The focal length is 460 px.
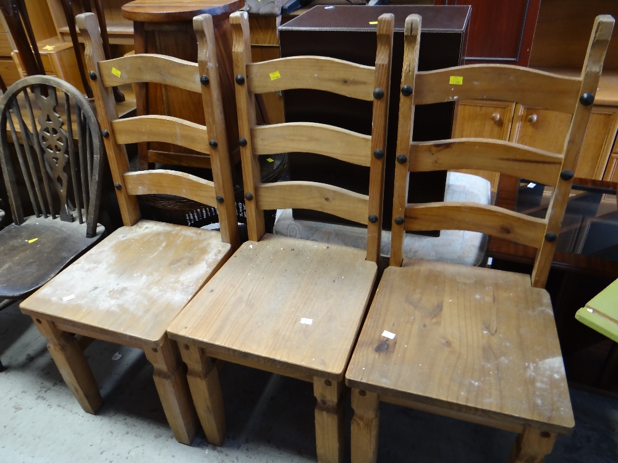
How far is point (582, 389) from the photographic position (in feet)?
5.05

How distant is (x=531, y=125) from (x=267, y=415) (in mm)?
1813

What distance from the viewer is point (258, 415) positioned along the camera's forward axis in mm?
1525

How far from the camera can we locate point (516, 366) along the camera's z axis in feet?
3.34

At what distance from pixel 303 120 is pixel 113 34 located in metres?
1.41

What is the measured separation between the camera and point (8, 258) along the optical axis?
1.57 metres

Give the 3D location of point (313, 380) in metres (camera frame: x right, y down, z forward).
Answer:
(0.01, 0.36, 1.11)

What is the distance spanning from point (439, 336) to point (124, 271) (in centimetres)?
90

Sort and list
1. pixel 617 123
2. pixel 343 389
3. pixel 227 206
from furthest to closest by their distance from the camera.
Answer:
1. pixel 617 123
2. pixel 227 206
3. pixel 343 389

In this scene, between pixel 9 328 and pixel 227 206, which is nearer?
pixel 227 206

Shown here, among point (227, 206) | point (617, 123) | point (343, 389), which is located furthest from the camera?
point (617, 123)

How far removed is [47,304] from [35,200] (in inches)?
26.1

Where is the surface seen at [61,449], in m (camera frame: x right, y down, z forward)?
(-0.77, 0.68, 1.44)

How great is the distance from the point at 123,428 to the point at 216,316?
25.1 inches

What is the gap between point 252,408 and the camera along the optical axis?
155 centimetres

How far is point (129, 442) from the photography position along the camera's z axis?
4.77 ft

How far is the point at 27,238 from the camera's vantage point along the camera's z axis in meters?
1.66

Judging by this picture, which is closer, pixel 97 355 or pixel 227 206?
pixel 227 206

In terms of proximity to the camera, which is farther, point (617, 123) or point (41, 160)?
point (617, 123)

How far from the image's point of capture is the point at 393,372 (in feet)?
3.33

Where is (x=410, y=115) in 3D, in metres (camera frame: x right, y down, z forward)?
(0.24, -0.28, 1.11)

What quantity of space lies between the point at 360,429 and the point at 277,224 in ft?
2.46

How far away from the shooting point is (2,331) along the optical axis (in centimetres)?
189
